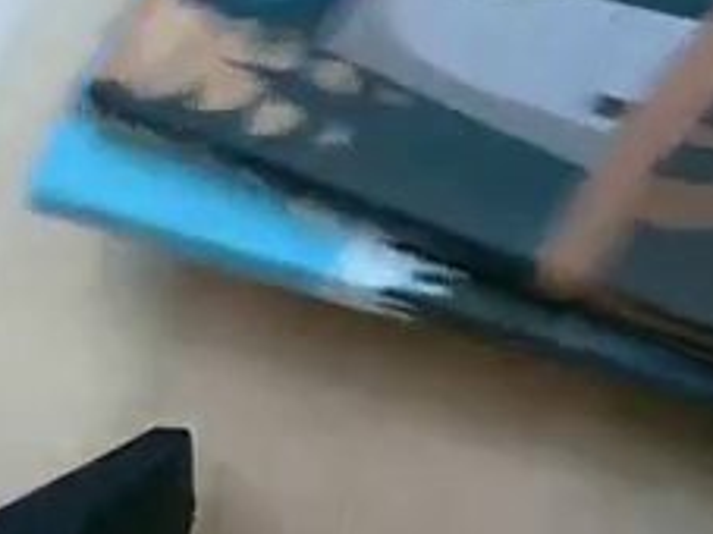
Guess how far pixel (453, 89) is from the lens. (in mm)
103

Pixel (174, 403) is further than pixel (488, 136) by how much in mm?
26

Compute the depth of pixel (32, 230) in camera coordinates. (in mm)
139

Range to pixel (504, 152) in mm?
99

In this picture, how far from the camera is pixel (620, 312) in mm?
93

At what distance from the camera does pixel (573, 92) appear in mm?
100

